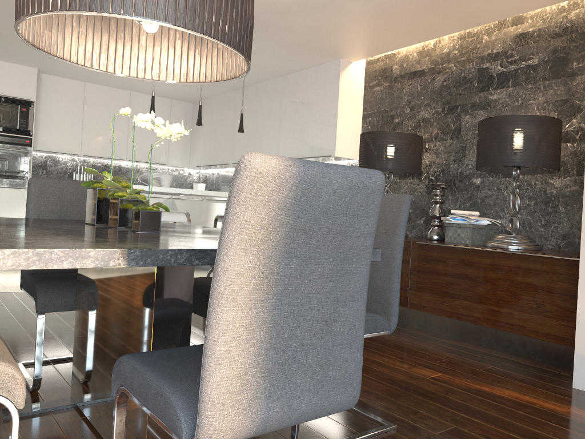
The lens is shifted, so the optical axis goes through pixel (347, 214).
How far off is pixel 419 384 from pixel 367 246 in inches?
67.8

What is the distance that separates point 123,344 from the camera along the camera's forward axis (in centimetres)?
167

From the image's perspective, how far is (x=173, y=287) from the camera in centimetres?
152

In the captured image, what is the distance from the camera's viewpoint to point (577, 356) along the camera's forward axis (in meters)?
2.70

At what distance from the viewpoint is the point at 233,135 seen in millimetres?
6992

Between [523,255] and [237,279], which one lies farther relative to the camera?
[523,255]

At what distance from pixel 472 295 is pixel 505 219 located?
0.92 metres

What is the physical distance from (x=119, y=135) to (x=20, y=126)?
1.28 m

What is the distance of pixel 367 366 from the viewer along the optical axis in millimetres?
2879

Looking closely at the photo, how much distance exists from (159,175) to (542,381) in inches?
137

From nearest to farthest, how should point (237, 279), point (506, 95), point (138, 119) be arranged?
1. point (237, 279)
2. point (138, 119)
3. point (506, 95)

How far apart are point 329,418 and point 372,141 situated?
111 inches

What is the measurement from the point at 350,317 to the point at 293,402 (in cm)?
22

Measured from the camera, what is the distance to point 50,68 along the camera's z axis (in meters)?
6.41

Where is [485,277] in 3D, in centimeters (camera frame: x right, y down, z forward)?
(95, 43, 346)

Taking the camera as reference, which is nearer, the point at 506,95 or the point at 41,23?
the point at 41,23

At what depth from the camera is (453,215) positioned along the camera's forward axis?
13.3 feet

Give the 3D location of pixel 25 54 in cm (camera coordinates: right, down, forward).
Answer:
(-374, -185, 583)

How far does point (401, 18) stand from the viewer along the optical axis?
4.14 m

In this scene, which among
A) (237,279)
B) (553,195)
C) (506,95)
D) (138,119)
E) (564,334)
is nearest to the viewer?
(237,279)

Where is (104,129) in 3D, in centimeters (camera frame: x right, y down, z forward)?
(-349, -122, 721)

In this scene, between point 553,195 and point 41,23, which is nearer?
point 41,23

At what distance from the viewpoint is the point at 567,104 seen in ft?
12.5
